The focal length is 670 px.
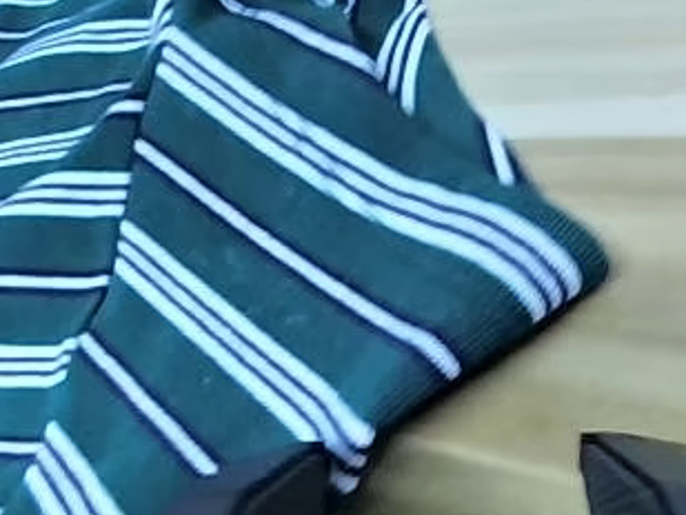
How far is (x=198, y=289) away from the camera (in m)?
0.144

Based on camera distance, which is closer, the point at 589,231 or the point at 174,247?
the point at 589,231

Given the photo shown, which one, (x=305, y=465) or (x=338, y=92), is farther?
(x=338, y=92)

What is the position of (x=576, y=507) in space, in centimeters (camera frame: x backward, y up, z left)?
(-9.4, -3.8, -3.5)

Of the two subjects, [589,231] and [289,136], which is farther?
[289,136]

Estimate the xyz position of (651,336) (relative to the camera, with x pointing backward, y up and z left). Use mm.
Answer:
(-103, -12, -50)

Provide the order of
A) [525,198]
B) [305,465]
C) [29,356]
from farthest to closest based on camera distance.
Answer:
[29,356]
[525,198]
[305,465]

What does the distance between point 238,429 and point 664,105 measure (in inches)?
3.90

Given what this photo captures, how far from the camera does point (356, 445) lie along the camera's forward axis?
4.34 inches

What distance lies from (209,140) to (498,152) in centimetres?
6.3

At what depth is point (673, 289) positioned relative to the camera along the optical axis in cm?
10.5

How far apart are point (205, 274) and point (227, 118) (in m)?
0.036

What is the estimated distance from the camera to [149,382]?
13.8 centimetres

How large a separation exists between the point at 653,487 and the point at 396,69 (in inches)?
4.47

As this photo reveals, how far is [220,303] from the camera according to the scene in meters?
0.140

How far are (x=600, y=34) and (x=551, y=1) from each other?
0.017 m

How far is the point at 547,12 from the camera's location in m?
0.154

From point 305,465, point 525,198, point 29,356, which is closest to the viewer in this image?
point 305,465

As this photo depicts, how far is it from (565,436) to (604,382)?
0.036 ft

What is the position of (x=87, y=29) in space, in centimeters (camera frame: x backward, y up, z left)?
(-22.6, 6.3, 7.0)

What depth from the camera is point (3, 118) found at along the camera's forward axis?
0.730ft

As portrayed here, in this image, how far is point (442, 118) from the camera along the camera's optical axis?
0.147 m

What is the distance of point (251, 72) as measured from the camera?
164 mm
